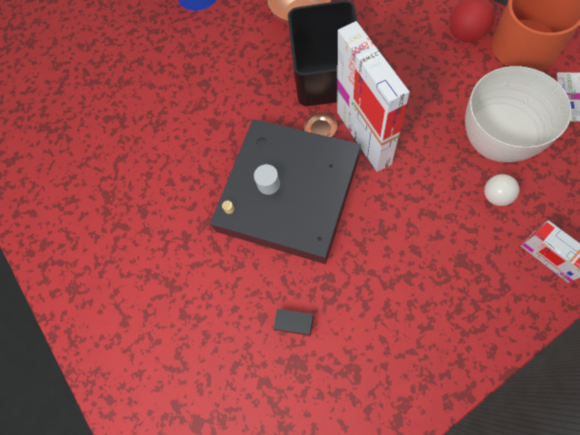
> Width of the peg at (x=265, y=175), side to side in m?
0.032
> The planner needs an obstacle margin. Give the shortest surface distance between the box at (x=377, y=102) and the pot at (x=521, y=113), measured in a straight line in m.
0.105
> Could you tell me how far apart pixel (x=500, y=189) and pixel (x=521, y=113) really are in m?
0.154
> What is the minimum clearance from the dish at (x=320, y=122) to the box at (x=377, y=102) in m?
0.011
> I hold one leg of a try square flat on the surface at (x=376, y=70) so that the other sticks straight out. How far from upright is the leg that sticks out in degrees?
0
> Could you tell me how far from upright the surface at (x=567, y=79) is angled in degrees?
90
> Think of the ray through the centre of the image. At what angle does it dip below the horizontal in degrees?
69
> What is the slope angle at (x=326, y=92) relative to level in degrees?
90
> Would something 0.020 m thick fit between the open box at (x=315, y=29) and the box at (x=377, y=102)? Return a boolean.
false
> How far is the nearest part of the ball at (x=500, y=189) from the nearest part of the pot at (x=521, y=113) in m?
0.022
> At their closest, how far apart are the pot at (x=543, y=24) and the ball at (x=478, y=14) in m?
0.008
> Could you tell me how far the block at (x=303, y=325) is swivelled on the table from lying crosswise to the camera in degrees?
9
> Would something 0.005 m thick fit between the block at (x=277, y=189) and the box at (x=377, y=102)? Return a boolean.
true
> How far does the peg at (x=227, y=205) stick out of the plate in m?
0.014
